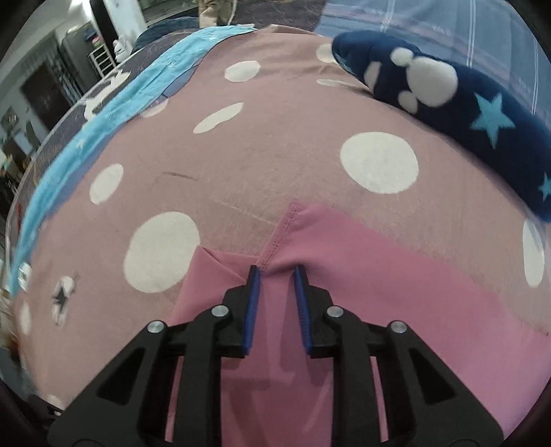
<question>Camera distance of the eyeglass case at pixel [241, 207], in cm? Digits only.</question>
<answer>Not visible.</answer>
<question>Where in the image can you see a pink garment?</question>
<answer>[379, 285]</answer>
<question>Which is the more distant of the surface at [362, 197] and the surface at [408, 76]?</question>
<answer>surface at [408, 76]</answer>
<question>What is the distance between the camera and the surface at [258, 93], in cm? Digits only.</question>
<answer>25.9</answer>
